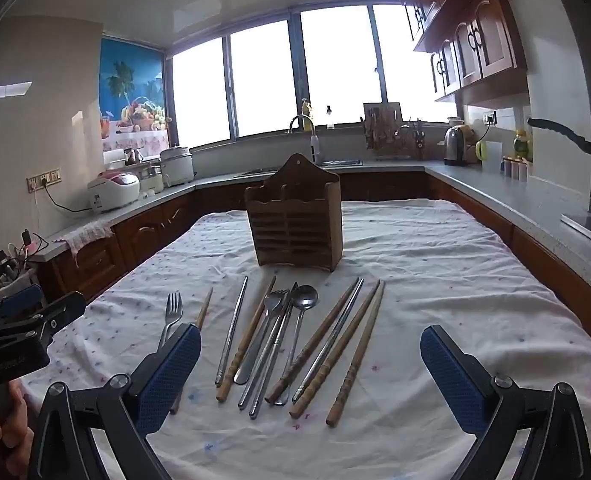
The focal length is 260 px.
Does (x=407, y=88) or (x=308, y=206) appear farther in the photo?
(x=407, y=88)

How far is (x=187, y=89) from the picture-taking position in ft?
6.999

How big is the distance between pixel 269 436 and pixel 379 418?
89mm

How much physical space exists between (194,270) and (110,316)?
0.189m

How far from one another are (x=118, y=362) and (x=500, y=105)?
193.1 centimetres

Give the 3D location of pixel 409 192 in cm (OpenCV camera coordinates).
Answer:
(63.4, -27.2, 135.8)

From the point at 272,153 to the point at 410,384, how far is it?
2.069 m

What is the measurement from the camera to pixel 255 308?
344 millimetres

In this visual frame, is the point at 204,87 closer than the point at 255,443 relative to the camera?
No

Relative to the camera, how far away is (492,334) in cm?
21.4

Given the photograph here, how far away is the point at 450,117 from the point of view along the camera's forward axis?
5.409 feet

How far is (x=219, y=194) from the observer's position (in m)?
1.623

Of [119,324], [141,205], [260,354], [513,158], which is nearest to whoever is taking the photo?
[260,354]

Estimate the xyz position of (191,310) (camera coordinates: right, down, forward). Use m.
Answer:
(-0.152, 0.101, 0.351)

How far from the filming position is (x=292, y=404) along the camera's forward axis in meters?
0.194

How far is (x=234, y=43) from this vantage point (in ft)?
6.237

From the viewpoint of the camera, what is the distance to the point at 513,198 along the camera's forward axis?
0.533 m

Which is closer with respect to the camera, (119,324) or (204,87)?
(119,324)

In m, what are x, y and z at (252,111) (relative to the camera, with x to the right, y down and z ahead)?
(-0.396, -1.141, 2.120)

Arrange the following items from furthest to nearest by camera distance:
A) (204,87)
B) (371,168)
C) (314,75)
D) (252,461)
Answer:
(204,87)
(314,75)
(371,168)
(252,461)

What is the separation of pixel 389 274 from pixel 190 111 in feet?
8.357

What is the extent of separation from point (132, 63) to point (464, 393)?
8.881ft

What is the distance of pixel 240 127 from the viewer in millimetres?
2194
